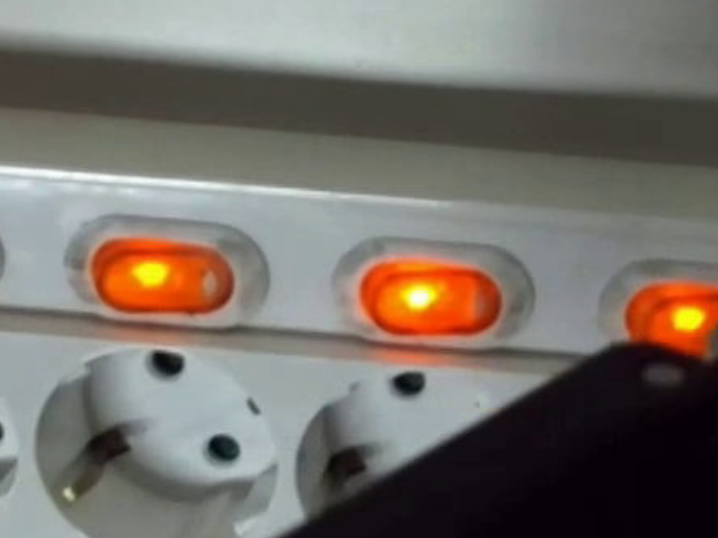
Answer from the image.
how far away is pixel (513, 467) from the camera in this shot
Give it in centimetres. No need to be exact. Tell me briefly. The camera is separated from pixel (513, 467) by 11cm.
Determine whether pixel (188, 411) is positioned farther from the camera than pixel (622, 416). yes
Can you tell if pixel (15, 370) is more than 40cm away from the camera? no
